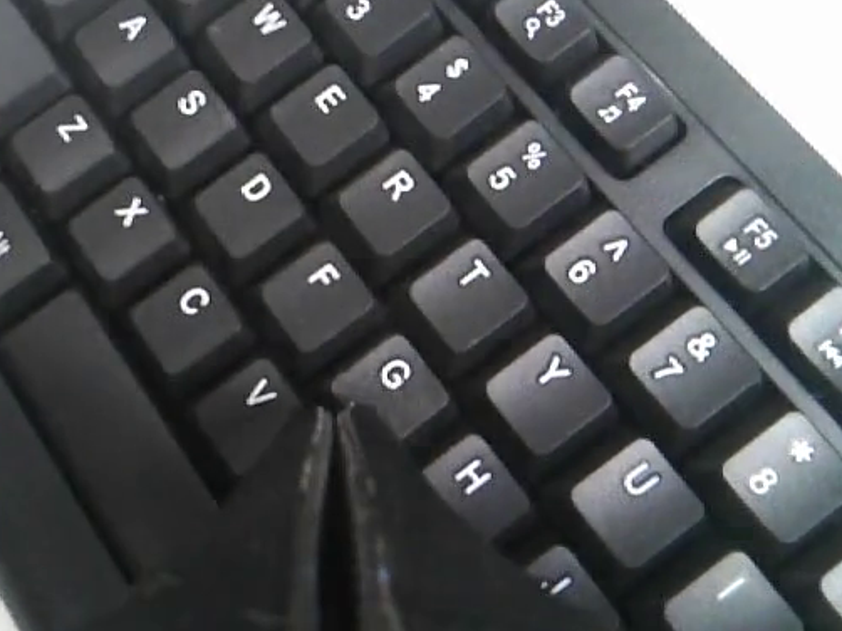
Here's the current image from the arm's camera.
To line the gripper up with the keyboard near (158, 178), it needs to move 2.9 centimetres left.
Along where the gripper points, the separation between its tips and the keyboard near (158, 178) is 3.6 centimetres.
